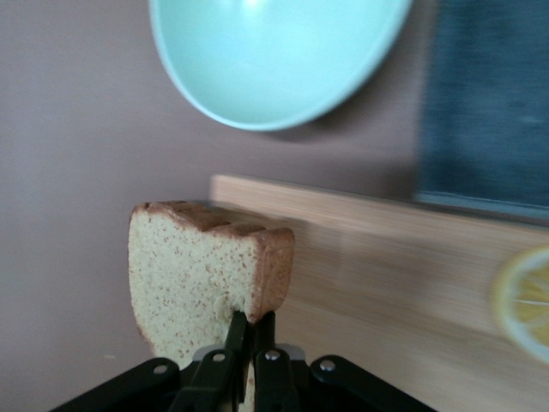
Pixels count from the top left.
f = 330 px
Q1. What's the distance to point (x=267, y=332) from the camera position? Tell me briefly.
A1. 5.4 inches or so.

Q2. camera to point (x=413, y=136) distance pls
Tell me briefly.
A2. Approximately 7.0 inches.

Q3. Estimate depth: point (x=65, y=302). Tell me briefly.
A3. That's 14.7 inches.

Q4. Point (x=139, y=99) further away than point (x=286, y=357)?
A4. Yes.

Q5. Guess how far point (x=67, y=25) is from the lens. Tell me briefly.
A5. Roughly 11.7 inches from the viewpoint.

Q6. How far back from the lens is point (x=371, y=270)? Tell me briefly.
A6. That's 7.4 inches.

Q7. How far is point (x=65, y=302) away from point (x=67, y=25)? Tell me briefly.
A7. Estimated: 11.3 inches.

Q8. Can you estimate how far point (x=371, y=270) is from point (x=413, y=136)? Tell me briefly.
A8. Just about 3.1 inches.

